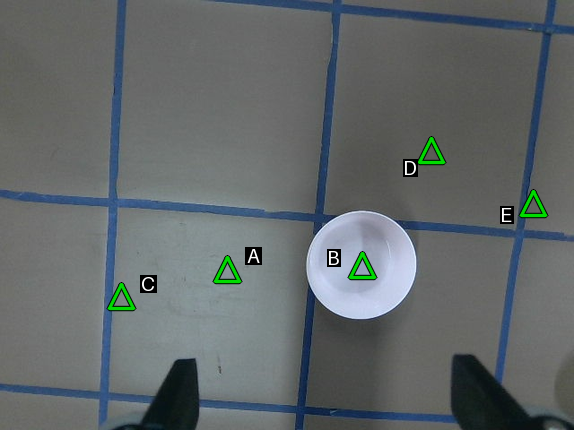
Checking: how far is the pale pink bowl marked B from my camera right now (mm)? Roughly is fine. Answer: ~499 mm.
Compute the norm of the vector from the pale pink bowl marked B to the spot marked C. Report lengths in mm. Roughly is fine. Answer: ~292 mm.
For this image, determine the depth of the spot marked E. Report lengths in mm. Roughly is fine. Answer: ~496 mm.
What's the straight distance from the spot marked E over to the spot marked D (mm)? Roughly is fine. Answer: ~139 mm.
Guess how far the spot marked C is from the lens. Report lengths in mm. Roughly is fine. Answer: ~500 mm.
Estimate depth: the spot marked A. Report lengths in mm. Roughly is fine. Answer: ~499 mm.
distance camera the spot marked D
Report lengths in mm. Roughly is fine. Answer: ~489 mm.
